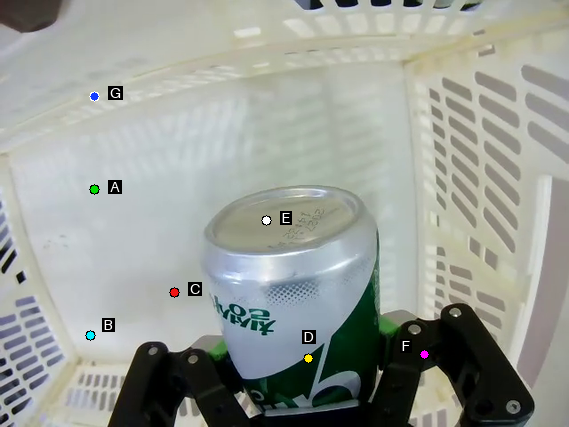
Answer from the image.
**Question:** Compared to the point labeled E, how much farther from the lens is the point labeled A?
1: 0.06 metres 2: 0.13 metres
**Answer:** 2

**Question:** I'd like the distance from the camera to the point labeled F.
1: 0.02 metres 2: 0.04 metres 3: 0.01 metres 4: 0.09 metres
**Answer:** 4

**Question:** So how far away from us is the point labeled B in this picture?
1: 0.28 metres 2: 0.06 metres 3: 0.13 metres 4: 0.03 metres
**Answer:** 1

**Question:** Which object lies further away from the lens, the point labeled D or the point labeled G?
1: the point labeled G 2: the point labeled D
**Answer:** 1

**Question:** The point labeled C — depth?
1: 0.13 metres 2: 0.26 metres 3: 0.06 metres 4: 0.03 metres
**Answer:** 2

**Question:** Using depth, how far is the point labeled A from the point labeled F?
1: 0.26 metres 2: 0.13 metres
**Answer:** 1

